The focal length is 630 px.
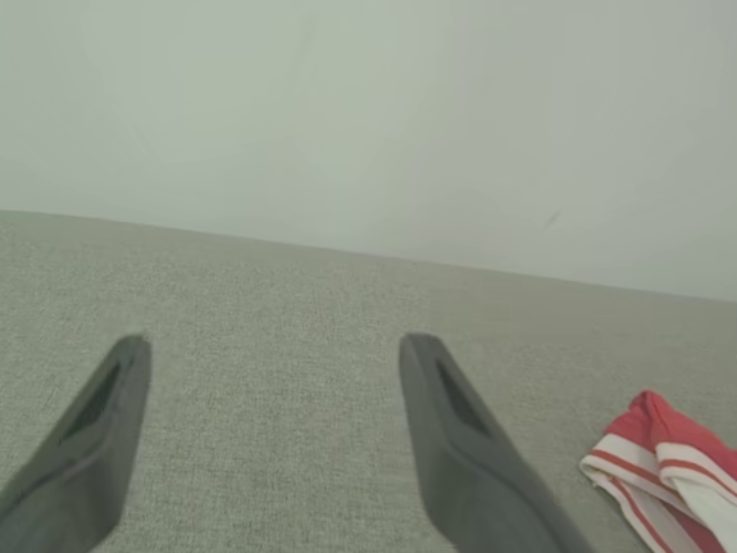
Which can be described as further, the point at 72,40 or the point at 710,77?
the point at 710,77

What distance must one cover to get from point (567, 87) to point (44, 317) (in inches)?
20.06

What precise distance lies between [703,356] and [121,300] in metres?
0.36

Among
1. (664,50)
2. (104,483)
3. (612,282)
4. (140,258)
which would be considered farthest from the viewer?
(612,282)

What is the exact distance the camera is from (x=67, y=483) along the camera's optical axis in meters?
0.07

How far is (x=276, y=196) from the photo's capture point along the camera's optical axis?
627 mm

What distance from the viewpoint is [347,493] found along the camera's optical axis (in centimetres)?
24.1

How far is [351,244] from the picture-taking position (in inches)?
25.90

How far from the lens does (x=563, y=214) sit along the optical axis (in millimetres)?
672

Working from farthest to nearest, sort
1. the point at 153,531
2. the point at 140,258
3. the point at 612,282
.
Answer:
1. the point at 612,282
2. the point at 140,258
3. the point at 153,531

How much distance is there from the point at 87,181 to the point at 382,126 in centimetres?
29.4

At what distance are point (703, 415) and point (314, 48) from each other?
0.43m

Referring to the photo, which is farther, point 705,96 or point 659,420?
point 705,96

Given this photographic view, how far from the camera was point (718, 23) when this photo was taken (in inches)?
24.37

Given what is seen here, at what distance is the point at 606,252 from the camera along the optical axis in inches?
27.33

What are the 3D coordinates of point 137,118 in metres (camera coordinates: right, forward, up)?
(-0.218, 0.580, 0.151)

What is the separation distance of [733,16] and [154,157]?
0.54 m

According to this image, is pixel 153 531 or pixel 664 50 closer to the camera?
pixel 153 531

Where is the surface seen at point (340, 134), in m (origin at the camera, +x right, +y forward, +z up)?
(-0.028, 0.612, 0.135)

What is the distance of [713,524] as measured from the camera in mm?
245

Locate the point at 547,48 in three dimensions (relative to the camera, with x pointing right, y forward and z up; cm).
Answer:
(15.9, 60.7, 20.4)

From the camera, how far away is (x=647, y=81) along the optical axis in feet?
2.07

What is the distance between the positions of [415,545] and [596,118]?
0.52 m
